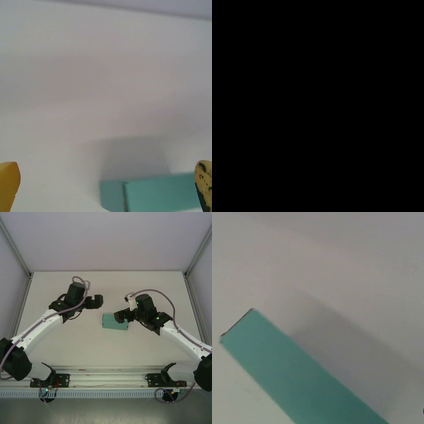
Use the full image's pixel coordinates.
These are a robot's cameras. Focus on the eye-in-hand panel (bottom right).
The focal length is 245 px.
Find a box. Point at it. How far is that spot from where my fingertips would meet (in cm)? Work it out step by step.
Where the fingertips would meet: at (303, 403), depth ≈ 9.4 cm
Box: at (306, 392), depth ≈ 17.8 cm
Ahead = object depth - fingertip depth = 17.8 - 9.4 = 8.4 cm
Right of the fingertips ≈ 0.3 cm
Down from the fingertips ≈ 2.4 cm
Distance = √(ahead² + right² + down²) = √(8.4² + 0.3² + 2.4²) = 8.7 cm
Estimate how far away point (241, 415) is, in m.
0.282
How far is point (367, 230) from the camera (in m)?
0.361
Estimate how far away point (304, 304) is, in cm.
32.8
